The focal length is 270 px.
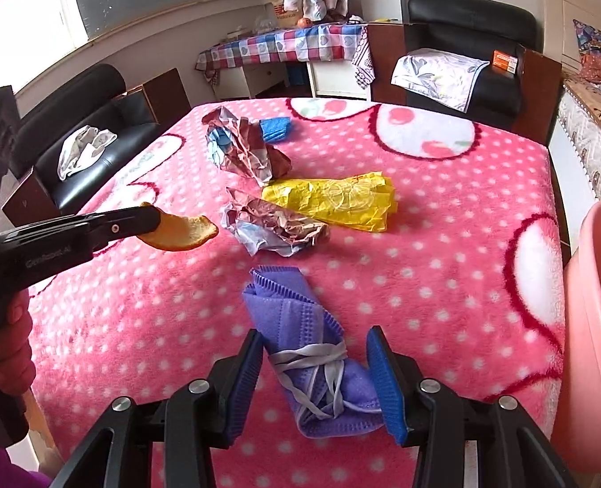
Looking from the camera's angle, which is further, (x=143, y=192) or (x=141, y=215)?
(x=143, y=192)

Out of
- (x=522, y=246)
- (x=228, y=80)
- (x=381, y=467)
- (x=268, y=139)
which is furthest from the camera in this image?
(x=228, y=80)

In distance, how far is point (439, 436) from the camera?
4.9 centimetres

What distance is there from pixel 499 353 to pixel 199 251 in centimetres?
20.6

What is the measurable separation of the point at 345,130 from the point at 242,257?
0.181 metres

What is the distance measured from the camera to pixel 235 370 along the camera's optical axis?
85mm

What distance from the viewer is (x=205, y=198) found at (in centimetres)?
24.1

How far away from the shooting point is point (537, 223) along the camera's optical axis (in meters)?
0.145

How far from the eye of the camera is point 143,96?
2.911 feet

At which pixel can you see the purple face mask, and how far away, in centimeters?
(286,309), 12.1 centimeters

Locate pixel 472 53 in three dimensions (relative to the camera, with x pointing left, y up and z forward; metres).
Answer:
(-0.908, 1.077, 1.002)

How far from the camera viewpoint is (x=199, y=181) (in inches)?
10.47

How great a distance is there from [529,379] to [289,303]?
5.05 inches

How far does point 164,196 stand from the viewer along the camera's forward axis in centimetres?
26.4

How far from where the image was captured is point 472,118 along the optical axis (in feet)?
3.225

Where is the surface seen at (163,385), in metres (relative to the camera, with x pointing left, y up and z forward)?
(0.082, -0.080, 0.130)

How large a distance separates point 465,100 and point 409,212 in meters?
1.157

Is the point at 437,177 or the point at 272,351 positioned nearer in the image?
the point at 272,351
